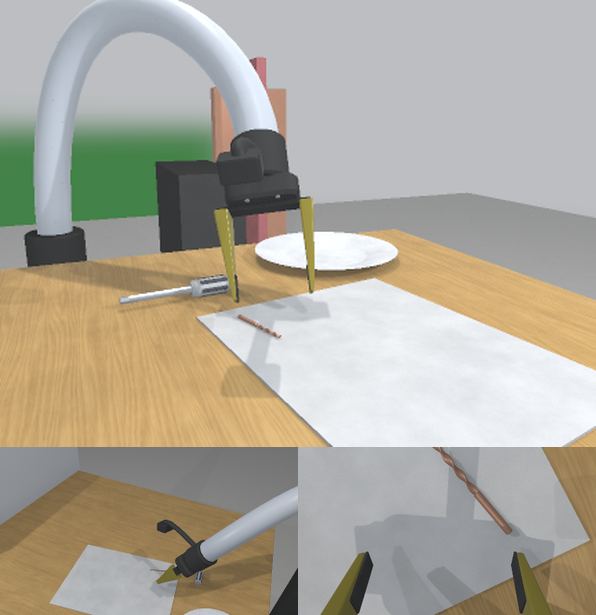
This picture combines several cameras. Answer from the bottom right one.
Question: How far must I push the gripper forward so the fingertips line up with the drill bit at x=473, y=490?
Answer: 1.2 in along the approach axis.

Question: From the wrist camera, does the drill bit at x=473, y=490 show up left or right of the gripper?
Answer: Right!

